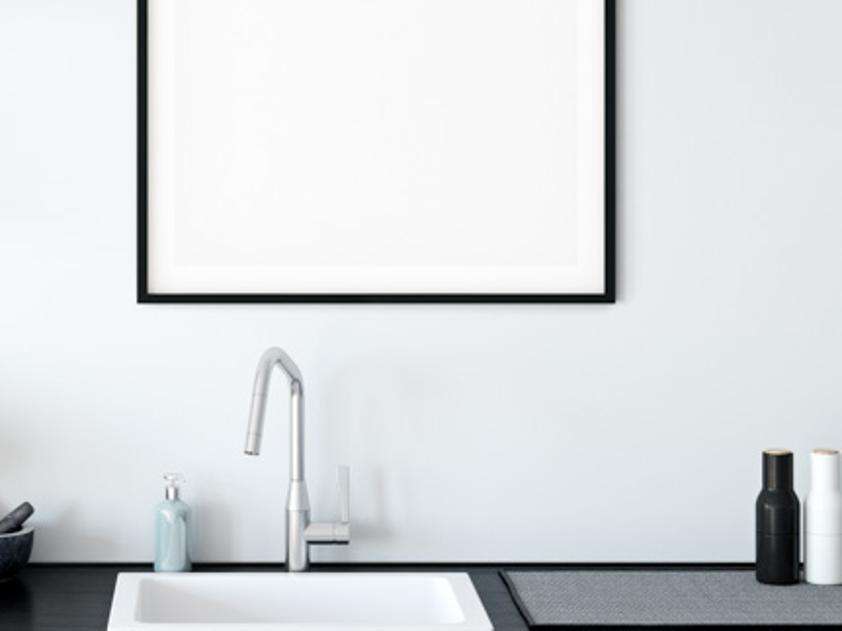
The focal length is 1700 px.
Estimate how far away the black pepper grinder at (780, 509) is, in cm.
267.0
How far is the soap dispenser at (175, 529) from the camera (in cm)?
277.1
